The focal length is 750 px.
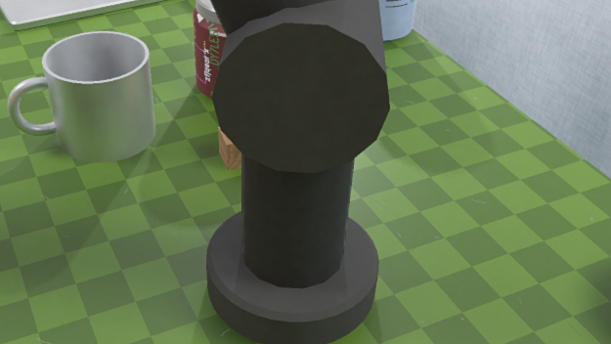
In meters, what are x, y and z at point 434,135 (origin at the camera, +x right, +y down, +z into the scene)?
(0.121, -0.034, 0.716)

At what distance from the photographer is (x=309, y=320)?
48.6 cm

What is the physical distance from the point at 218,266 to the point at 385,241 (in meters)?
0.147

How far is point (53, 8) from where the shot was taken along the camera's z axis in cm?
86.6

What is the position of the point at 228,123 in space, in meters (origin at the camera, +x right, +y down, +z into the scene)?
(-0.042, -0.026, 0.404)

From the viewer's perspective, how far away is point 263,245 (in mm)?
487

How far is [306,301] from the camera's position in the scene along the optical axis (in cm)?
49.4

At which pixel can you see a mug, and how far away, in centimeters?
(94,107), 62.2 centimeters

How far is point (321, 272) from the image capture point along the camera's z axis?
50.1 cm

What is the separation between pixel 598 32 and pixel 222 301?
757 millimetres

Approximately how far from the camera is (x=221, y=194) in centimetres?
63.1

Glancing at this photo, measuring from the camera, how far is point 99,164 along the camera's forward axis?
0.655 meters

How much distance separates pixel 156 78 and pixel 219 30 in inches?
4.68

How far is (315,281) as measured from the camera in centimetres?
50.5
